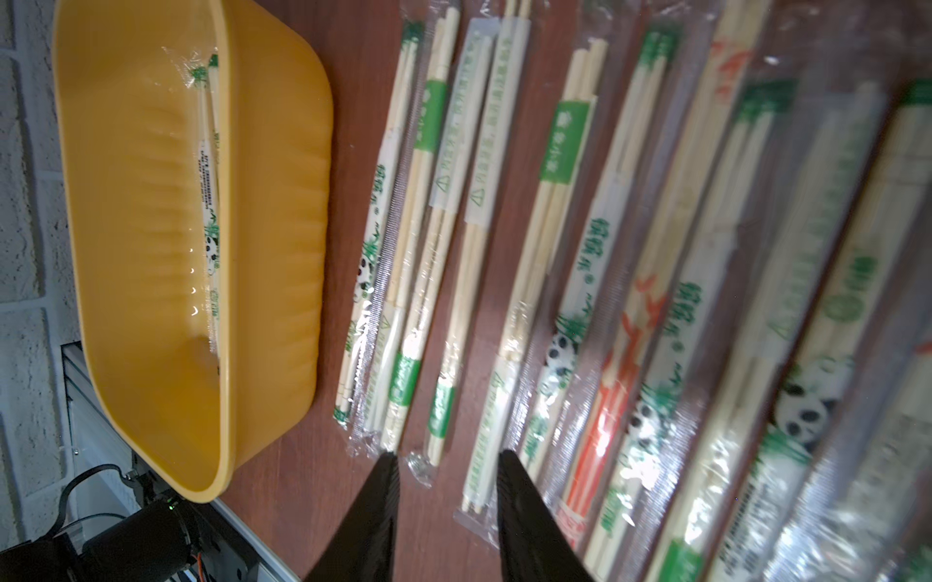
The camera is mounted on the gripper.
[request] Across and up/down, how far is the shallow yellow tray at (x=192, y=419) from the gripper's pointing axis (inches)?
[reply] Go 7.2 inches to the left and 3.4 inches down.
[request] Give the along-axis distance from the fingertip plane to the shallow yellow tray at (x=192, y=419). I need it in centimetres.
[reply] Approx. 9.9 centimetres.
